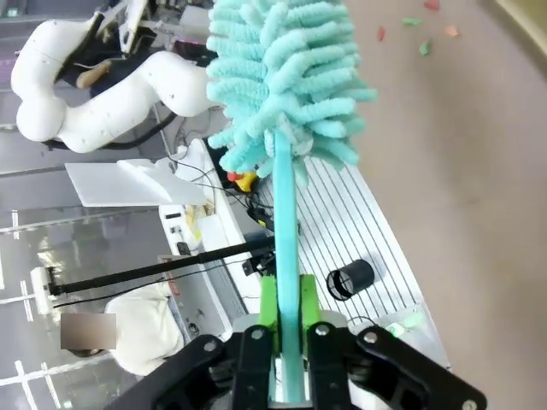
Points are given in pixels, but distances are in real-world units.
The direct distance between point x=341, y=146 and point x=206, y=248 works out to nine hundred thirty-two millimetres.
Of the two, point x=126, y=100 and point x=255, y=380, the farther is point x=126, y=100.
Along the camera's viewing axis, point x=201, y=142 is one thousand ninety-six millimetres out.
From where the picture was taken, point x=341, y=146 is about one hundred forty-eight millimetres away.
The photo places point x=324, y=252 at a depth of eight hundred sixty-four millimetres.
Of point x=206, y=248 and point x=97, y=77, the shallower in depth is point x=206, y=248.
